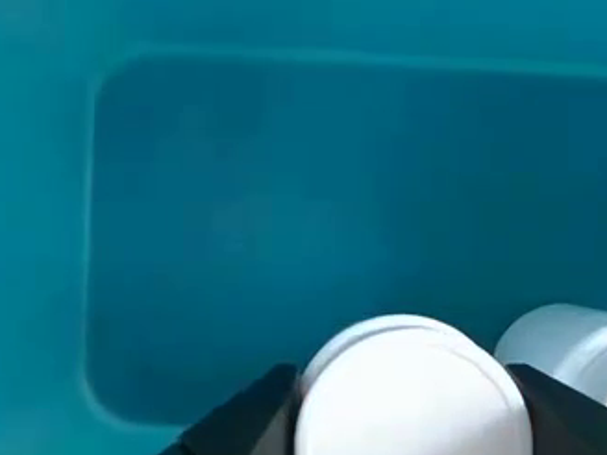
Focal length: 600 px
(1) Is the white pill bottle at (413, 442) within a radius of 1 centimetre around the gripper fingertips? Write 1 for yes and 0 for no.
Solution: 0
